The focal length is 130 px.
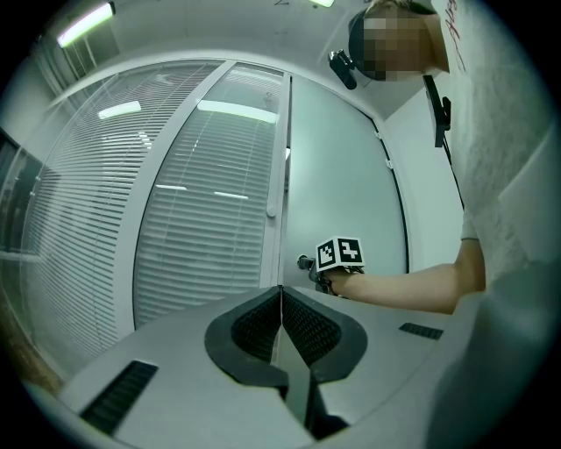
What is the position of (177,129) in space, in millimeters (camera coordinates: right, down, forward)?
(-390, -358, 364)

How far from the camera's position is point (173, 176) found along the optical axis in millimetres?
341

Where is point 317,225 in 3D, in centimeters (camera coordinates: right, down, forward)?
(13.4, 0.9, 46.2)

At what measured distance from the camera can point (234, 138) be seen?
0.432 meters

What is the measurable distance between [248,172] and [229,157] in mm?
89

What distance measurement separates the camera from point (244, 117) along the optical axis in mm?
465

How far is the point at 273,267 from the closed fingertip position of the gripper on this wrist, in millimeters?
276

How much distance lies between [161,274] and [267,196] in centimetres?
39.4

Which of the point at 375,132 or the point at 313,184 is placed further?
the point at 375,132

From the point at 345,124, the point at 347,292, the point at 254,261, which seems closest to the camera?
the point at 347,292

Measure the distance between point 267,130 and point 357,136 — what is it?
63.3 centimetres

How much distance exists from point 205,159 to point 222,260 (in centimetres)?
33.4

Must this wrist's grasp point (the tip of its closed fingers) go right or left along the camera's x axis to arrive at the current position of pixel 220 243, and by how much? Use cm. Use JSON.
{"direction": "left", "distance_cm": 17.6}

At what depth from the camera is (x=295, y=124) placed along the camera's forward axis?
21.44 inches

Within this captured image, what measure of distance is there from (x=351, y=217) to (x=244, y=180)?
0.451m

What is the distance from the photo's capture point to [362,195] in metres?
0.580

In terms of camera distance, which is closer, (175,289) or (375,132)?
(175,289)

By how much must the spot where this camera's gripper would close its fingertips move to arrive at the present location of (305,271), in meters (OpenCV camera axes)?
(0.074, 0.103, 0.302)

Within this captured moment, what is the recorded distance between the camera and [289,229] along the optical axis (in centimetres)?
42.7

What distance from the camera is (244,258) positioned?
0.363 metres

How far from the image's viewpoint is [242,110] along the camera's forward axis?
473mm

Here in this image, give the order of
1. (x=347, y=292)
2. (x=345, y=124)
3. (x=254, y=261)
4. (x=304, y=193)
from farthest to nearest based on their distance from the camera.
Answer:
(x=345, y=124) > (x=304, y=193) > (x=254, y=261) > (x=347, y=292)

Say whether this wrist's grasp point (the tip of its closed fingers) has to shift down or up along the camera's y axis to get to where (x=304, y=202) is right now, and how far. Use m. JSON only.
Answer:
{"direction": "up", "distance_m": 0.130}

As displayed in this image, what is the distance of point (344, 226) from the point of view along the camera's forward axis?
0.501 metres

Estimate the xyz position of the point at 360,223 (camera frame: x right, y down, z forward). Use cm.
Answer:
(35.8, -0.1, 53.5)

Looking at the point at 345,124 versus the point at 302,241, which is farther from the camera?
the point at 345,124

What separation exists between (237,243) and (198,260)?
118mm
